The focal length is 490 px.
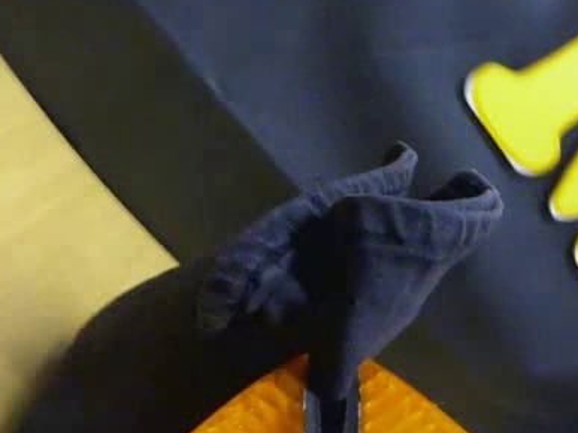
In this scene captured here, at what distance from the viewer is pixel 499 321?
0.41 m

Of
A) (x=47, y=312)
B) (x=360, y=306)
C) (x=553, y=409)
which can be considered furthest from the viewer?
(x=553, y=409)

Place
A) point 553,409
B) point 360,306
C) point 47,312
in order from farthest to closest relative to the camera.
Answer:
point 553,409 → point 47,312 → point 360,306

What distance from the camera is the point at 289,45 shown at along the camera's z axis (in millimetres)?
345

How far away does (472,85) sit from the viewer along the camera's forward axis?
35.0cm

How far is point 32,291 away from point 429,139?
0.35 meters

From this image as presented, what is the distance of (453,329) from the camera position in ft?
1.40

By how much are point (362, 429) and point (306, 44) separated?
319 mm

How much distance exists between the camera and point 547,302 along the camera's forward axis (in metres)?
0.40

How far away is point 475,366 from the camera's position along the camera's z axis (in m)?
0.44

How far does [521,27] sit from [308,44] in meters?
0.18

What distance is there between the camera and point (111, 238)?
436 mm

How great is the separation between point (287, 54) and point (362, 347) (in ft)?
0.95

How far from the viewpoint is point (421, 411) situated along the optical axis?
4.30 inches

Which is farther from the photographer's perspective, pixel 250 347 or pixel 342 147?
pixel 342 147

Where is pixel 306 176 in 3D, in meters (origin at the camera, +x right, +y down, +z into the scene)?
(0.015, -0.037, 0.391)

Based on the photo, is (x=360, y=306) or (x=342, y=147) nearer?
(x=360, y=306)

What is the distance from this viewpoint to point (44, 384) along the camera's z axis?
0.28 m

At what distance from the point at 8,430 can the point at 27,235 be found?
0.19 m

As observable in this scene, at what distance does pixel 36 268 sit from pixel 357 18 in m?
0.34

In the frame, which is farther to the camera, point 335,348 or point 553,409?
point 553,409

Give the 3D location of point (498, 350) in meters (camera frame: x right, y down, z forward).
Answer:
(0.201, 0.155, 0.423)

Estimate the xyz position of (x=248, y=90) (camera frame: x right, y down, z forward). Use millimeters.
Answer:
(-33, -111, 360)
